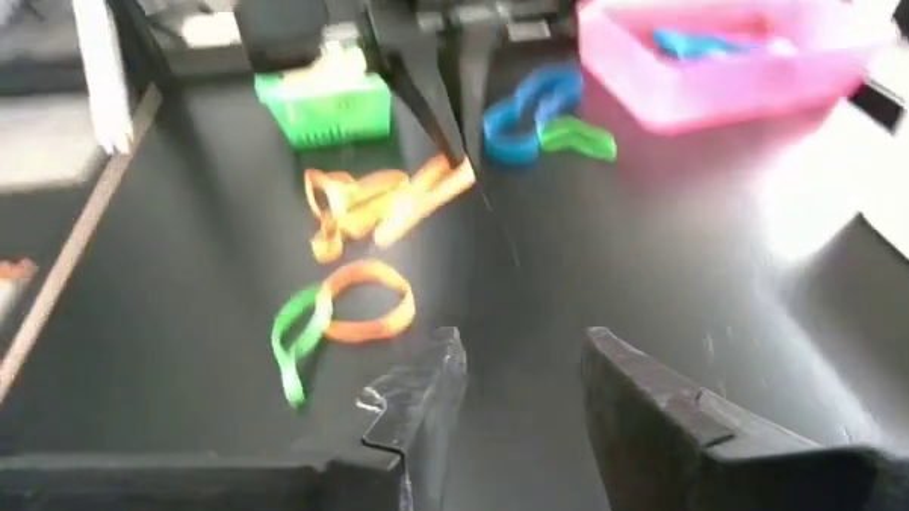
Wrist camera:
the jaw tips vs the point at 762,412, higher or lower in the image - higher
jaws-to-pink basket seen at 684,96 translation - right 16.5 centimeters, up 4.7 centimeters, forward 35.6 centimeters
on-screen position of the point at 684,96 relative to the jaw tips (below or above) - above
